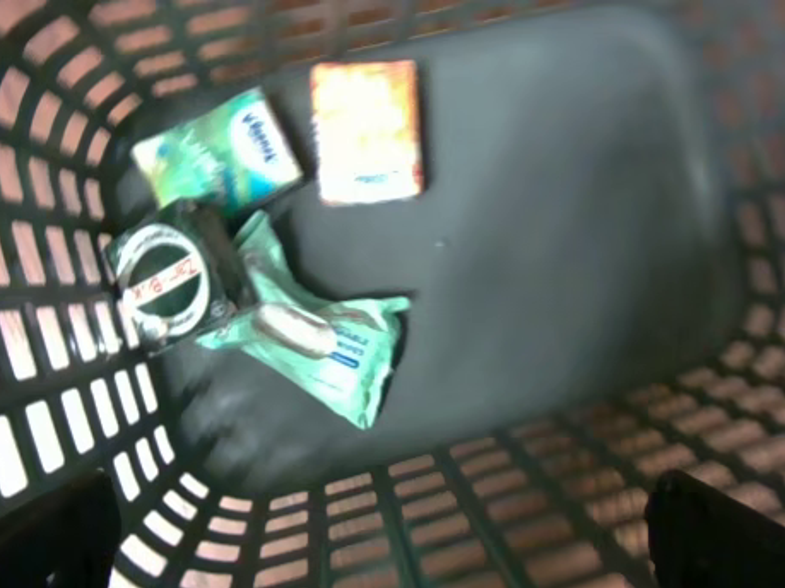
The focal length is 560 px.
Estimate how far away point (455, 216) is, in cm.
33.3
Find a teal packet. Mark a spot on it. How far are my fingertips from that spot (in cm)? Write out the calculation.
Where the fingertips would meet: at (373, 504), depth ~ 9.5 cm
Teal packet: at (216, 161), depth ~ 29.1 cm
Ahead = object depth - fingertip depth = 29.1 - 9.5 = 19.6 cm
Right of the fingertips ~ -8.4 cm
Down from the fingertips ~ -11.1 cm
Straight-line distance = sqrt(ahead**2 + right**2 + down**2) = sqrt(19.6**2 + (-8.4)**2 + (-11.1)**2) = 24.0 cm
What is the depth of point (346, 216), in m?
0.326
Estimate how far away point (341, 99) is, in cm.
29.6
